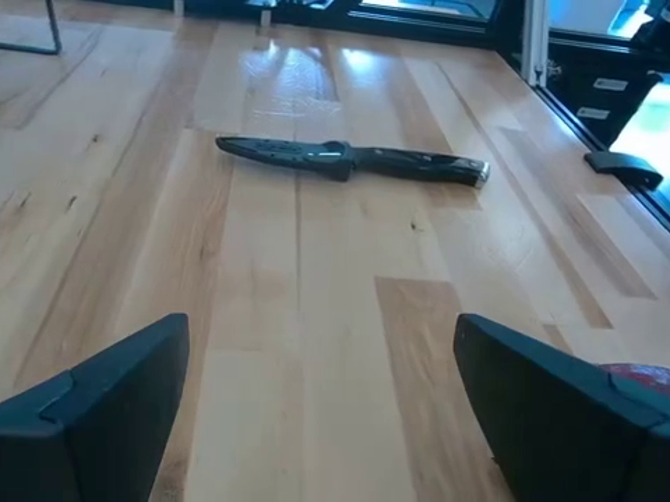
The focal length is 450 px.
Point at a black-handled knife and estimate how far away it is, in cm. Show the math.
Location: (331, 158)
Edges: (218, 146), (486, 179)
Span in the image = √((486 − 218)² + (179 − 146)²) = 270 px
Actual span ≈ 19.7 cm
Distance = focal length × actual span / span in the image = 450 × 19.7 / 270 = 32.8 cm
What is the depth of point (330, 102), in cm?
41.7
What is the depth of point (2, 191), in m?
0.271
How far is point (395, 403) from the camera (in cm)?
19.9
